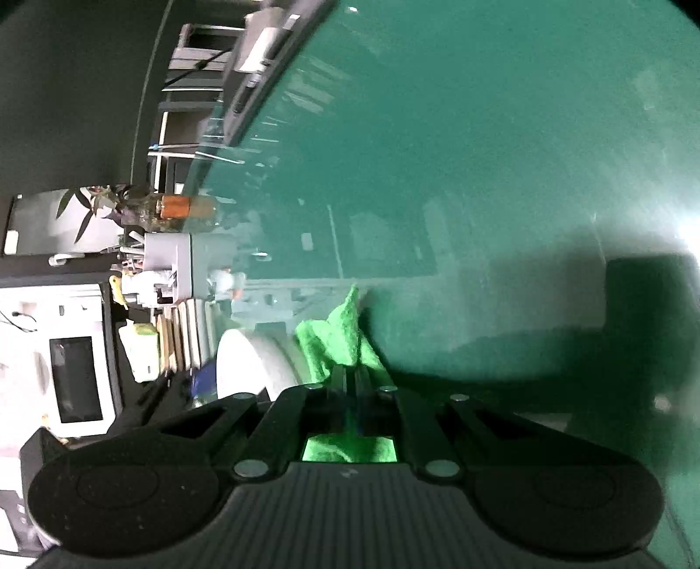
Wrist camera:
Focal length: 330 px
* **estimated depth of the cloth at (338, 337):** 15.9 centimetres.
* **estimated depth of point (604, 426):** 7.6 centimetres.
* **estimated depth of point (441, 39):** 11.6 centimetres.
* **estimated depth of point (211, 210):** 43.4 centimetres.
